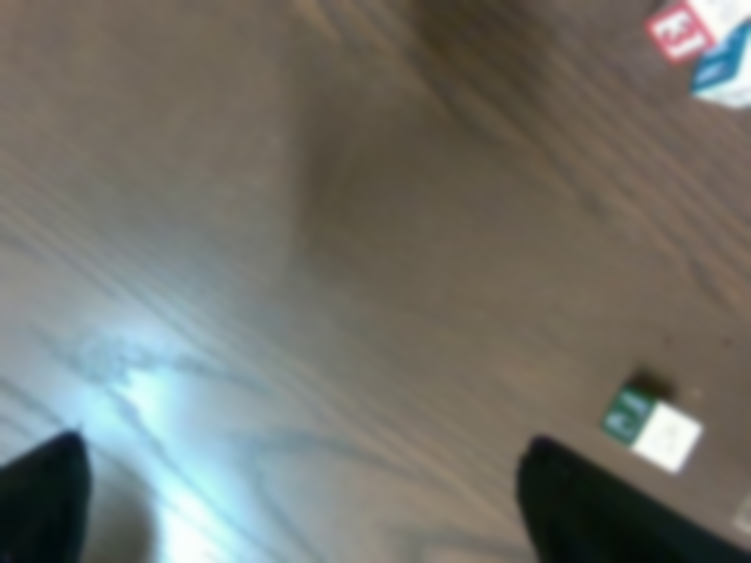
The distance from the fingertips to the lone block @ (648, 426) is ten inches.
